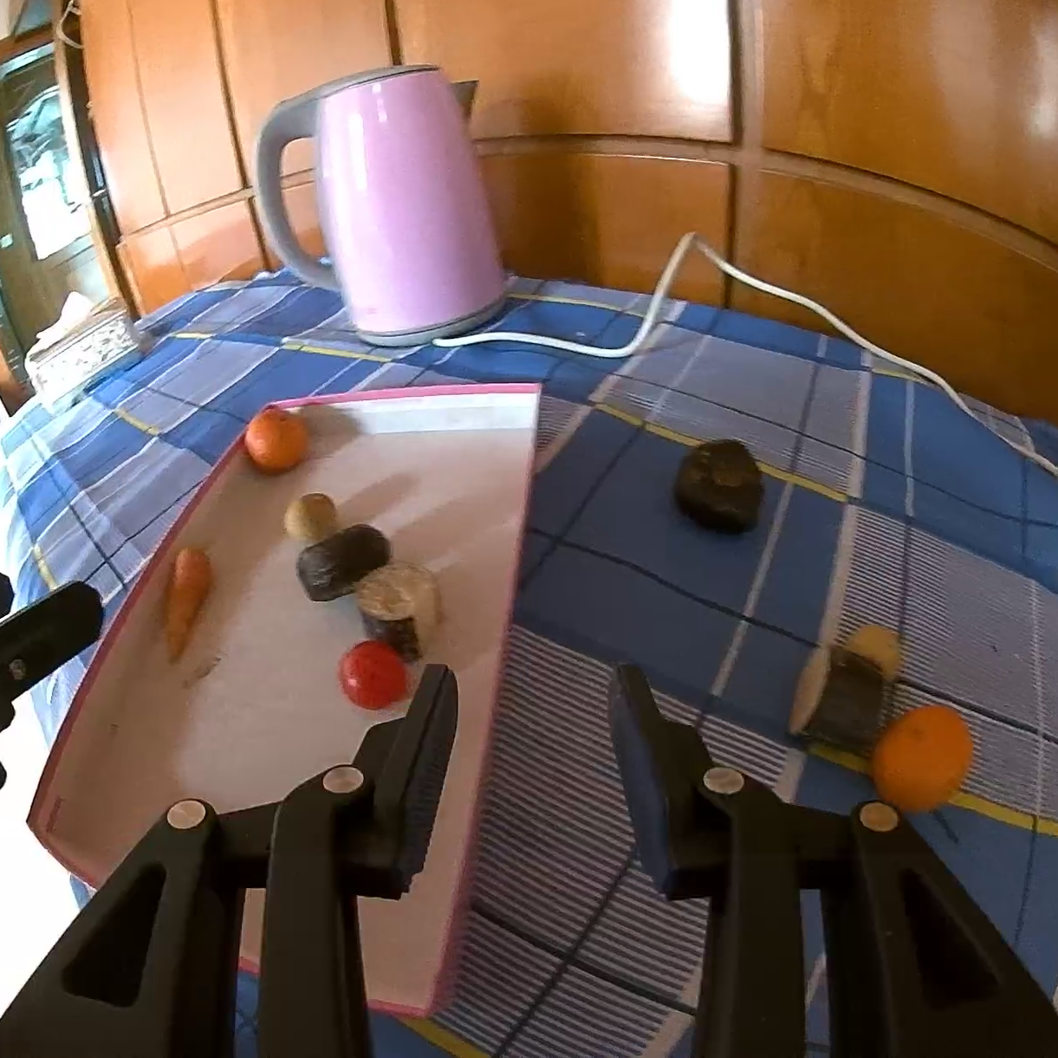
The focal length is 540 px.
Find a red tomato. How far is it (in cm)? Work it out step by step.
Position in the image: (372, 676)
Opposite edges: (356, 644), (387, 705)
Apparent size = sqrt((387 - 356)^2 + (705 - 644)^2) = 68 px
Real size ≈ 2.5 cm
Depth = focal length * real size / apparent size = 540 * 2.5 / 68 = 19.9 cm
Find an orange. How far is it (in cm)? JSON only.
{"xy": [275, 438], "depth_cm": 29.4}
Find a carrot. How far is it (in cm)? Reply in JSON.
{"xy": [189, 582], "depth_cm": 23.0}
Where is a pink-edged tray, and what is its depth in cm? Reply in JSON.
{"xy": [232, 723], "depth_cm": 19.2}
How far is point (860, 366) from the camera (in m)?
0.352
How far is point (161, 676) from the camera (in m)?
0.209
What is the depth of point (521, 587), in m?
0.241
